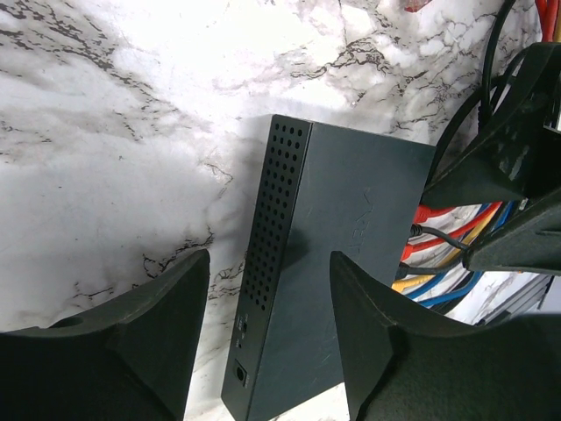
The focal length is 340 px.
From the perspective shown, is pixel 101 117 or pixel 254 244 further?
pixel 254 244

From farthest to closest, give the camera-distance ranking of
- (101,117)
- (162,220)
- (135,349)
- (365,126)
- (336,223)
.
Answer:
(365,126) → (336,223) → (162,220) → (101,117) → (135,349)

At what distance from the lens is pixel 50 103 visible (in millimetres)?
99

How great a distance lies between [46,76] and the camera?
97 millimetres

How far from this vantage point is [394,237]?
19.6cm

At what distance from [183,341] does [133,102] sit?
3.16 inches

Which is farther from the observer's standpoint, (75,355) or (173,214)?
(173,214)

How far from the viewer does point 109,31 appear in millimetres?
102

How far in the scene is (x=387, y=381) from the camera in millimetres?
68

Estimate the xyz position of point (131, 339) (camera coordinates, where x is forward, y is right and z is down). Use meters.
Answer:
(0.074, -0.033, 0.027)

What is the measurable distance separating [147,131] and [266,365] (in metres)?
0.114

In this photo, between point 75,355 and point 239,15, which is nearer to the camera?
point 75,355

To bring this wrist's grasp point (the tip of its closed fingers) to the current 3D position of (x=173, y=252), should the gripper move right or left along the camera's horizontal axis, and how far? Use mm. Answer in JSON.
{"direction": "left", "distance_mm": 38}

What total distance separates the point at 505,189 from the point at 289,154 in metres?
0.181

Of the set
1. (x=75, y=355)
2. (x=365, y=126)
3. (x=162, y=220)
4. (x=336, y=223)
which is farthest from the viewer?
(x=365, y=126)

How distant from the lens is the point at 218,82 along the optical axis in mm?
128

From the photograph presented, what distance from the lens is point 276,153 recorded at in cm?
13.8

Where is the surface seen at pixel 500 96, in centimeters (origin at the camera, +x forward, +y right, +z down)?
(24.9, 15.9, -8.7)

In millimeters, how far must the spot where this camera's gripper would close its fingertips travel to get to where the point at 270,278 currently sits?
9

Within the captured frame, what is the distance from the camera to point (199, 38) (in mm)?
118

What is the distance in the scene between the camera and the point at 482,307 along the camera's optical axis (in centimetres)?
46.3

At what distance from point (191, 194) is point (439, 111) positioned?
17.9 cm

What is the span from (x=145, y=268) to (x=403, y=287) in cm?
19.3

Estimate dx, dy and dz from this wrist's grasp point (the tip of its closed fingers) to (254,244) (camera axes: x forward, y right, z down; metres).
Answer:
(0.001, -0.006, -0.006)

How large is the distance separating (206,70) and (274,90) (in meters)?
0.032

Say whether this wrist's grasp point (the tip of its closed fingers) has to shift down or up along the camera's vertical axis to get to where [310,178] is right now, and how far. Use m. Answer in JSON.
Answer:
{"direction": "up", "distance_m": 0.033}

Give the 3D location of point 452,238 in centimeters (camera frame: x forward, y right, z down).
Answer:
(28.9, 14.3, 1.9)
